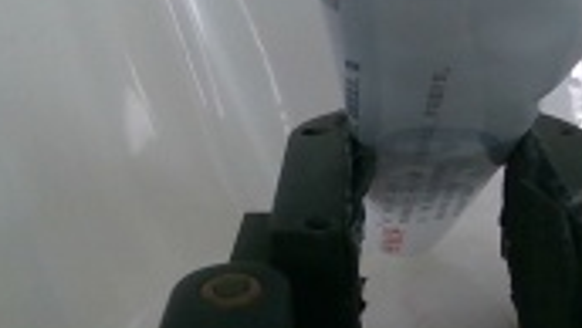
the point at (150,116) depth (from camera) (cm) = 22.2
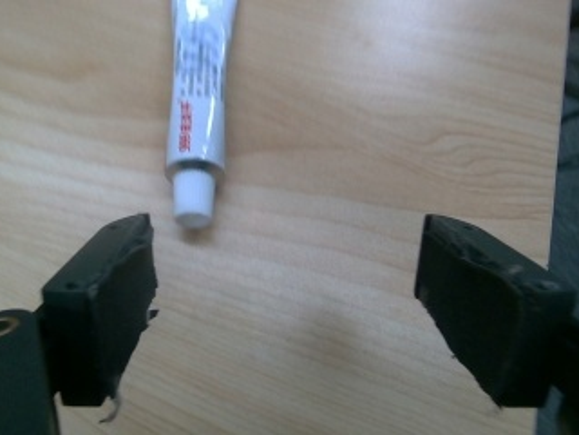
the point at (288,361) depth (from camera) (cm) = 13.2
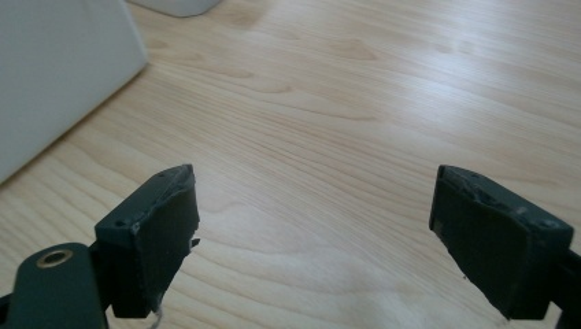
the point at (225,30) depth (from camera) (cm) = 25.8
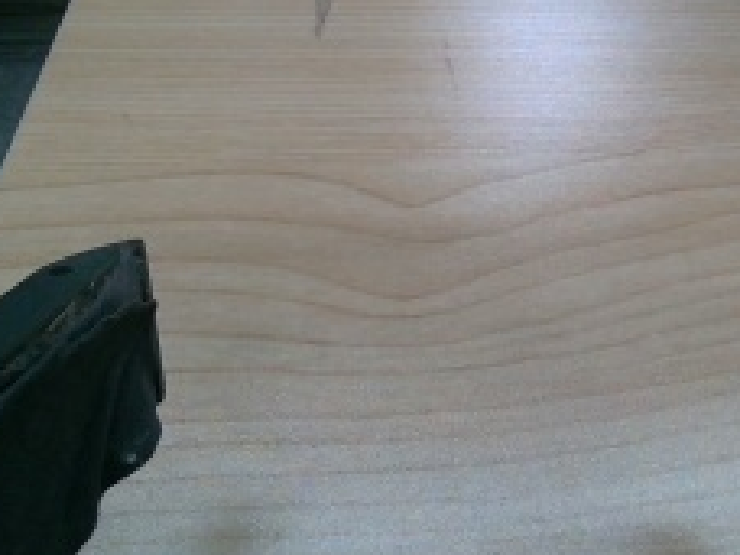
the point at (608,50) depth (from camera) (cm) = 25.4
